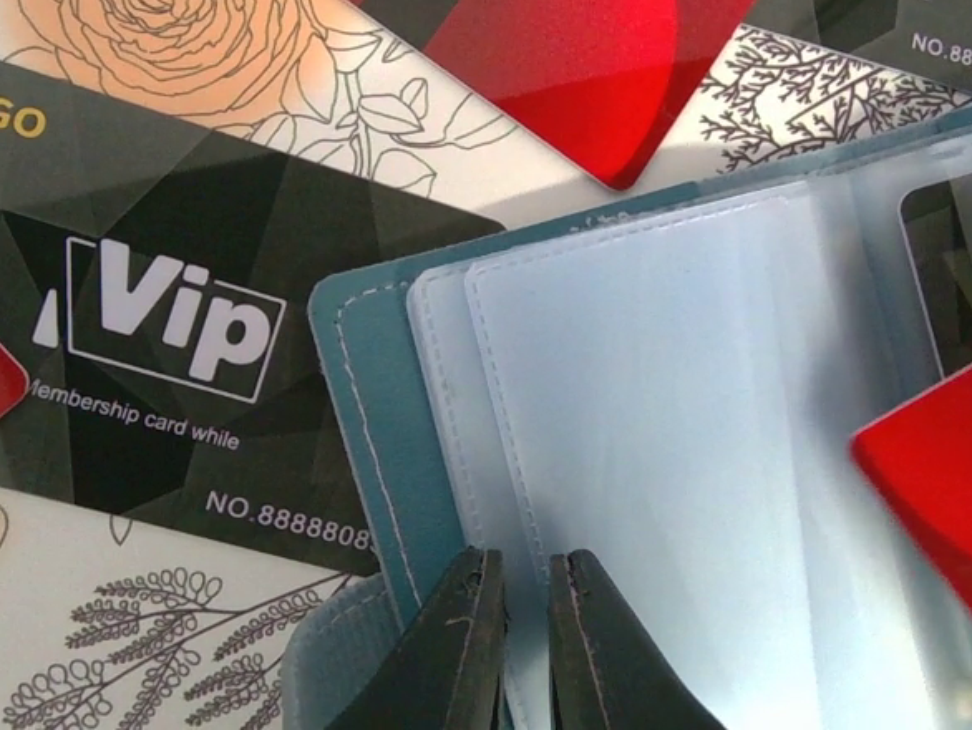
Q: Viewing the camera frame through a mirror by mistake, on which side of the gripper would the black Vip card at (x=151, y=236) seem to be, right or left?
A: right
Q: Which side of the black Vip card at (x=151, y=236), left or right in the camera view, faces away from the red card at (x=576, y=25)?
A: left
